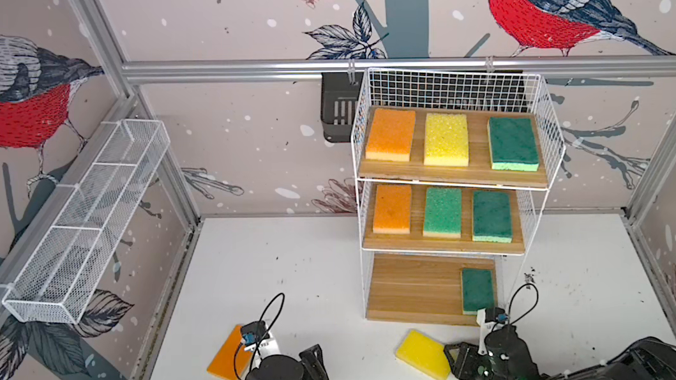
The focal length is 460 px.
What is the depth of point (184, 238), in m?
1.253
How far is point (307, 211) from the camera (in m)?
1.266
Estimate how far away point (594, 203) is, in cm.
126.0
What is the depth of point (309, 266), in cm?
112.8
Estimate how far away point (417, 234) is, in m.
0.855
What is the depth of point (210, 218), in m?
1.246
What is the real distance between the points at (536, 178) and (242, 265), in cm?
73.5
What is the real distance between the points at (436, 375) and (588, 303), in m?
0.404
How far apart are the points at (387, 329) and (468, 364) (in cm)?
21.6
